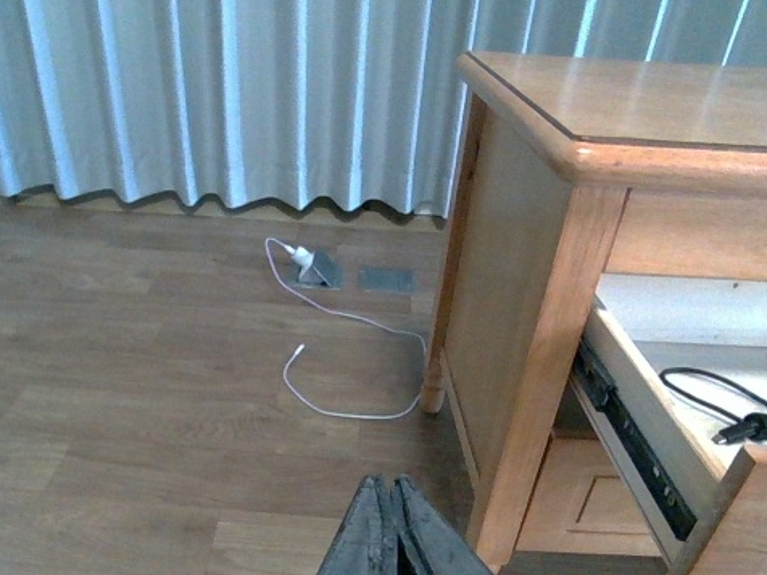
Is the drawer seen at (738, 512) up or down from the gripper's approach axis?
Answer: Down
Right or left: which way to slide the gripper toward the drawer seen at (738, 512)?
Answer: right
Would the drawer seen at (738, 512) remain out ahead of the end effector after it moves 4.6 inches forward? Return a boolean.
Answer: True
